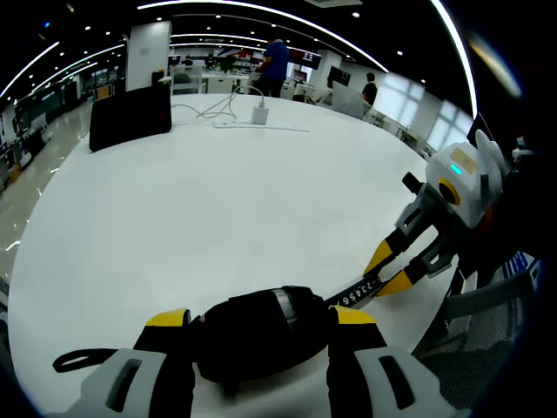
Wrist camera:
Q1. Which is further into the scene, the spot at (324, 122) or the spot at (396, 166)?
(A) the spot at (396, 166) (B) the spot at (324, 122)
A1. (B)

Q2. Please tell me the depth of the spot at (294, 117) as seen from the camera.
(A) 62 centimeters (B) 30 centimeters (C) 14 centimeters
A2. (A)

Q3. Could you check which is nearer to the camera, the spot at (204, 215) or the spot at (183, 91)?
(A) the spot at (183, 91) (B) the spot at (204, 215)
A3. (B)

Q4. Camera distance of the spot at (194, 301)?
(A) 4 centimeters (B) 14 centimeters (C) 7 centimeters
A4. (B)

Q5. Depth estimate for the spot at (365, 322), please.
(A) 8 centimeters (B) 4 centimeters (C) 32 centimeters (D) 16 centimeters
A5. (A)

